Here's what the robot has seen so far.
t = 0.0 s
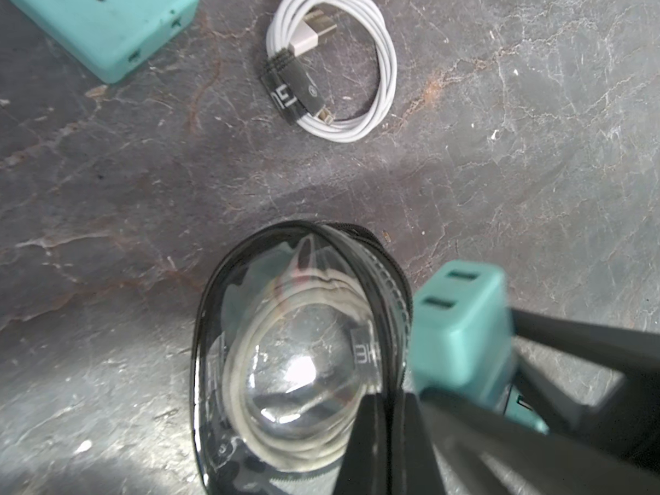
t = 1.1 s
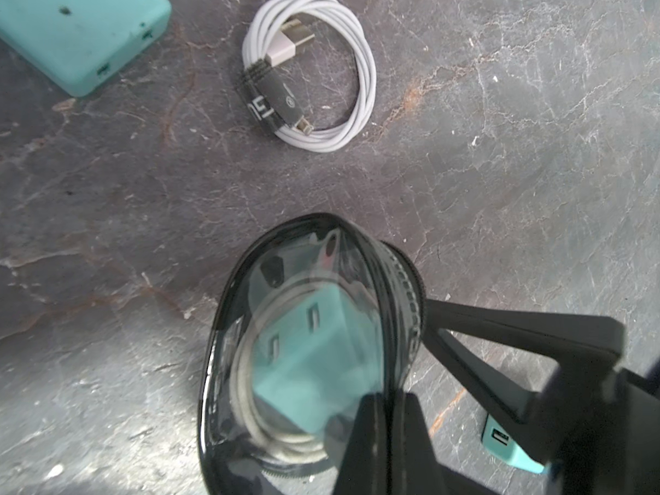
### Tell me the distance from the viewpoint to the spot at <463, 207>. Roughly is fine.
22 cm

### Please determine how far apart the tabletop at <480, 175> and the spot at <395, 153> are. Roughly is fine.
7 cm

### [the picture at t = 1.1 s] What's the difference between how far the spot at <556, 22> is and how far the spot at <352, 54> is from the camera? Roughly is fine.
8 cm

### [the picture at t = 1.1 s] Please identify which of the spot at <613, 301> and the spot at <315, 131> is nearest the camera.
The spot at <315, 131>

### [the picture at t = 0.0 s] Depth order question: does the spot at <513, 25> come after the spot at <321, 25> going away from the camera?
Yes

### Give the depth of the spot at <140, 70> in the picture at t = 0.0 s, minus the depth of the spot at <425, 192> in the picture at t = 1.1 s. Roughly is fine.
-7 cm

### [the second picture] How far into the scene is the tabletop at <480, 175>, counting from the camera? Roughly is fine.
23 cm

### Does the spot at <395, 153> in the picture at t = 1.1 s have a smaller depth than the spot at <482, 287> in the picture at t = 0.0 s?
No

